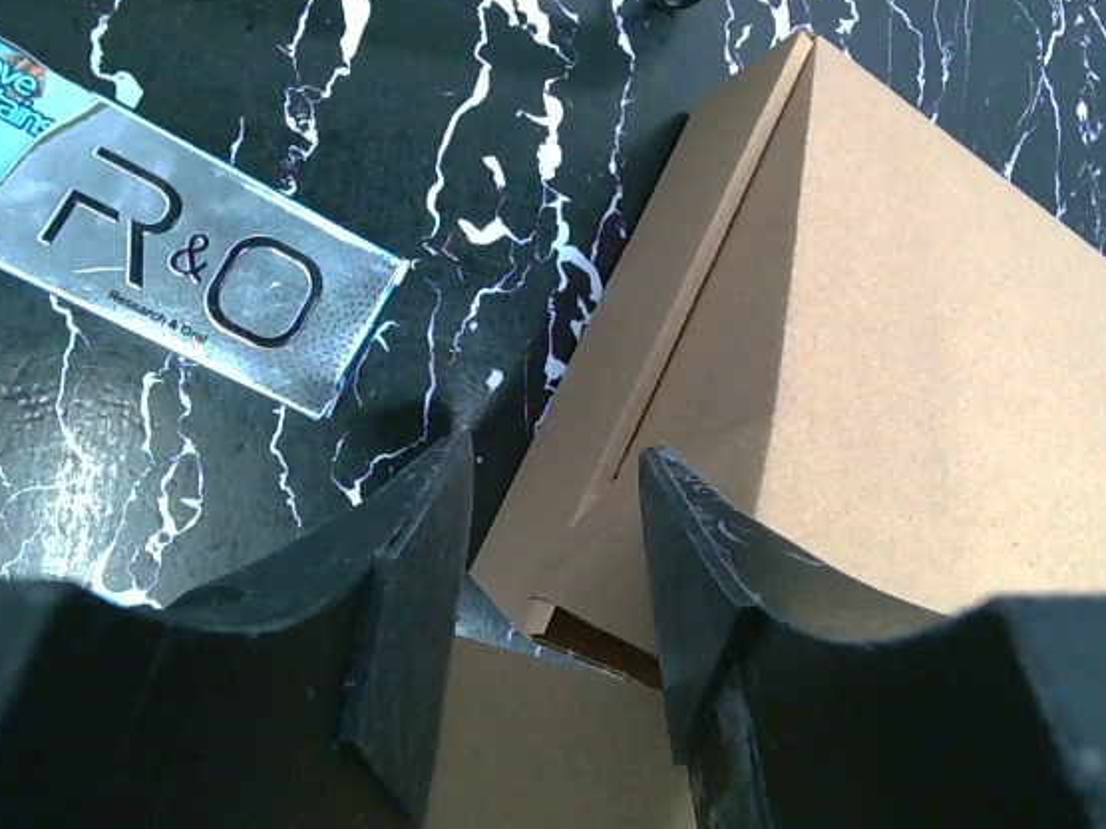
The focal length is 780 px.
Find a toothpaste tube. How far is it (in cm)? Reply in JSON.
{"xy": [52, 183], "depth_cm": 17.8}
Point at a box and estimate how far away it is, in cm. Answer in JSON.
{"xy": [892, 360], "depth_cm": 17.3}
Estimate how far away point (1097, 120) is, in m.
0.347
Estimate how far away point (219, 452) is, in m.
0.222
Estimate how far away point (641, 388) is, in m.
0.196
